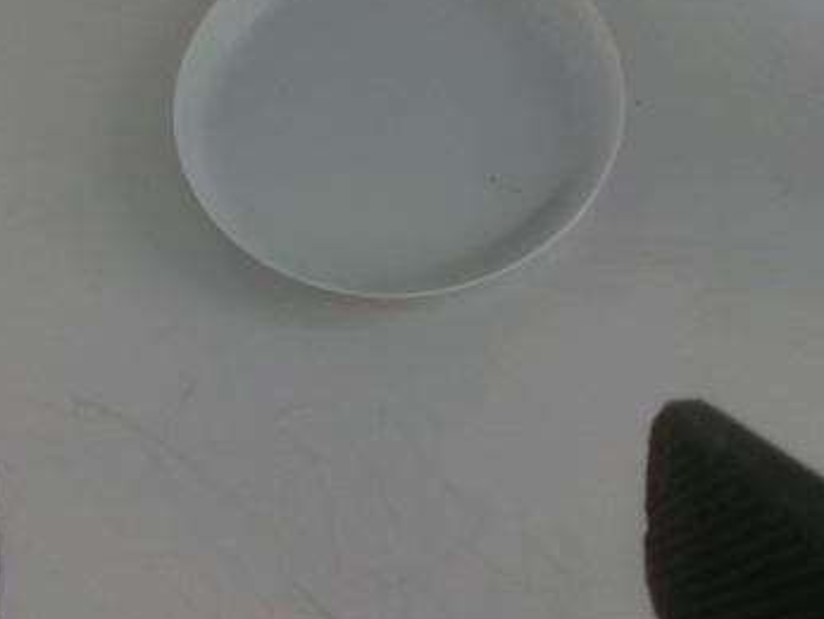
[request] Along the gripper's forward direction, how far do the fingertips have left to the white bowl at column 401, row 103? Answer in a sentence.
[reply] Ignoring sideways offset, the white bowl at column 401, row 103 is ahead of the fingertips along the tool axis by 0.363 meters.
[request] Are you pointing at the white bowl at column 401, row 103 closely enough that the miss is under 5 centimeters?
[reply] no
